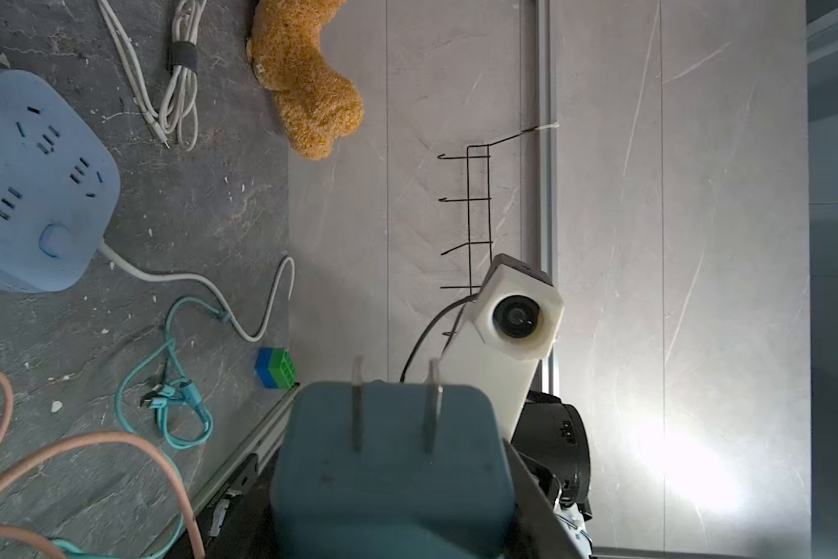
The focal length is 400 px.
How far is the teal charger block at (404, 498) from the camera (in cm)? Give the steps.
True size ≈ 4.2 cm
Edge pixels: (271, 498), (515, 498)
Apparent size = 515 - 271 = 244 px
Distance from the camera = focal length × true size / apparent size = 400 × 4.2 / 244 = 6.9 cm
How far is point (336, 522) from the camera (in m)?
0.068
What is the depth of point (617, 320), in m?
0.718
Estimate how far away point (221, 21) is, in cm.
48.3
